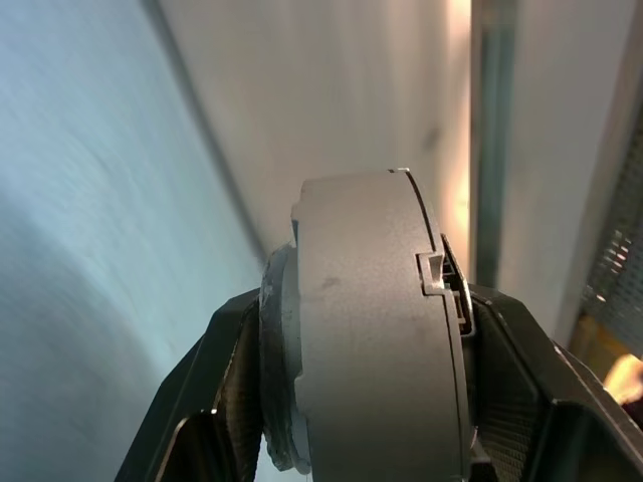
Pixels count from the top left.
**Question:** Report the depth value at the surface at (392,230).
**Answer:** Its depth is about 79 mm.

**Question:** When you look at this photo, can you tell me which of the two, the surface at (374,460) or the surface at (117,358), is positioned farther away from the camera that took it?
**Answer:** The surface at (117,358), it's more distant.

**Question:** What is the depth value of the surface at (257,319)?
**Answer:** 83 mm from the camera.

**Question:** Estimate the real-world distance between the surface at (374,460) and the surface at (320,223).
**Answer:** 45 mm or so.

